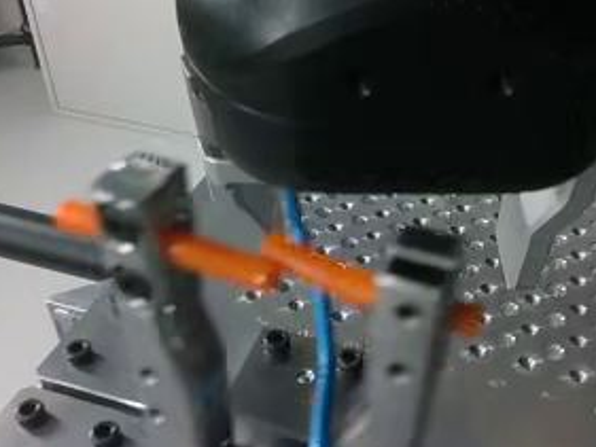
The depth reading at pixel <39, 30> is 65.4 inches.
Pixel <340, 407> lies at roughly 9.2 inches from the camera.
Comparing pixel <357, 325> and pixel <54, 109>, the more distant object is pixel <54, 109>.
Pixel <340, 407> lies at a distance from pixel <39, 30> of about 65.4 inches.
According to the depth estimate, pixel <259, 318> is 10.8 inches from the camera.
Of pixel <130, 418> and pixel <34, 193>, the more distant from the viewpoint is pixel <34, 193>.
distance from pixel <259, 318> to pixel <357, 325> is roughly 1.6 inches
